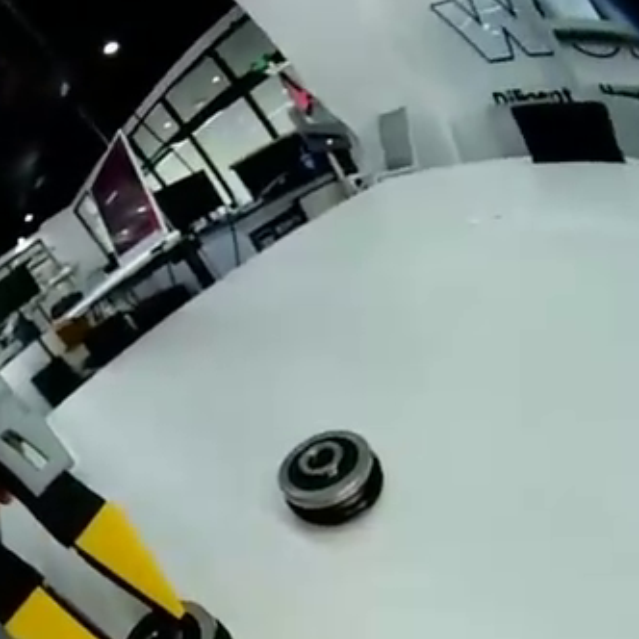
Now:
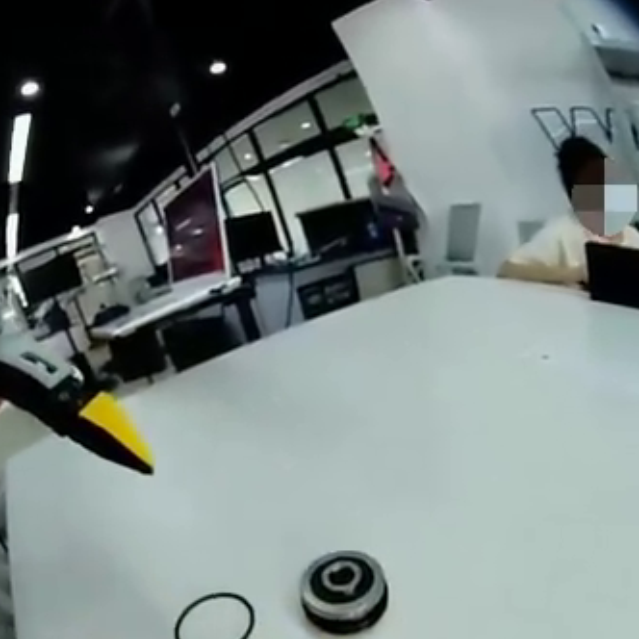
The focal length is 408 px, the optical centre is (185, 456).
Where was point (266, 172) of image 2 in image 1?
[190, 135]
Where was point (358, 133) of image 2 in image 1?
[268, 73]
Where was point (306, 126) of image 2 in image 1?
[216, 80]
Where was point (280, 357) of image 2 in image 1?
[237, 292]
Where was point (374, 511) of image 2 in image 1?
[350, 393]
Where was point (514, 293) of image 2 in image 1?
[456, 174]
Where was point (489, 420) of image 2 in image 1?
[453, 282]
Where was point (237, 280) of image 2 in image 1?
[176, 234]
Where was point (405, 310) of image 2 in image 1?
[352, 217]
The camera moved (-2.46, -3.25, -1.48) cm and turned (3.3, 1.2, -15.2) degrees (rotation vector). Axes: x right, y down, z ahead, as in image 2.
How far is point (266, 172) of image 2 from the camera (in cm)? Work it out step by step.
Match in image 1: (190, 135)
Lens distortion: too large to triangulate
Depth by eye ~ 320.6 cm
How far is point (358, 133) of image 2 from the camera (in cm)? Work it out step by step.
Match in image 1: (268, 73)
Lens distortion: too large to triangulate
Depth by eye ~ 227.1 cm
